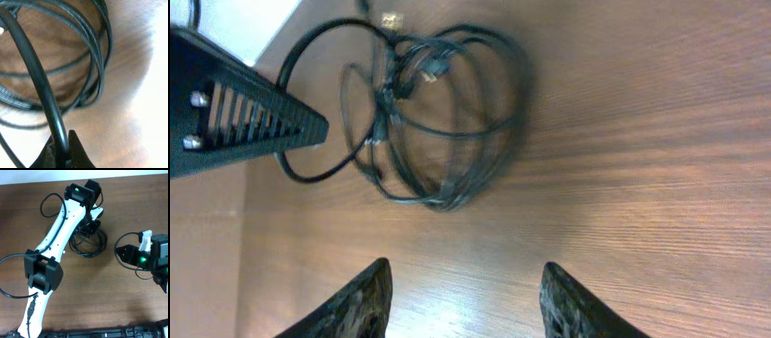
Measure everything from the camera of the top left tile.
Q: How far off is pixel (89, 65) from whoever took this picture?
1) 20 cm
2) 10 cm
A: 1
Q: Measure how far pixel (53, 86) and the coils at pixel (94, 60) are from each other.
1) 38 cm
2) 21 cm
3) 6 cm
4) 12 cm
A: 3
Q: What's the camera depth reading for the coils at pixel (94, 60)?
1) 32 cm
2) 19 cm
3) 57 cm
A: 2
Q: Between pixel (147, 34) and pixel (152, 131), how far is it?
1) 17 cm
2) 34 cm
A: 1
Q: What's farther from the viewpoint: pixel (152, 131) or pixel (147, 34)?
1) pixel (147, 34)
2) pixel (152, 131)
A: 2
Q: Work out how far pixel (47, 60) is from the camera's viewpoint.
1) 18 cm
2) 27 cm
A: 1
